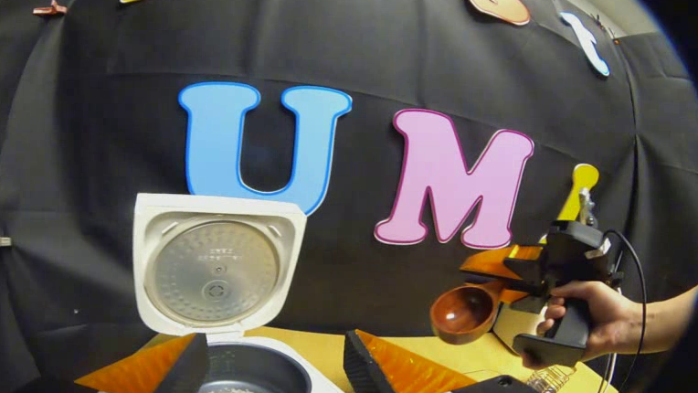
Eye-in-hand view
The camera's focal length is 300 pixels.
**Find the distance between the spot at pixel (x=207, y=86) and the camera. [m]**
0.486 m

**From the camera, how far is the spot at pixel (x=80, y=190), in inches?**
18.1 in

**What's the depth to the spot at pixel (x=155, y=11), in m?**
0.434 m

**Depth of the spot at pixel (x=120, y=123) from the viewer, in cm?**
46.2 cm

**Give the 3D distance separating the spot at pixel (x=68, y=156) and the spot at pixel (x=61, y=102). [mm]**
162 mm

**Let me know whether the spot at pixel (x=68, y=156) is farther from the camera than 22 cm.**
yes

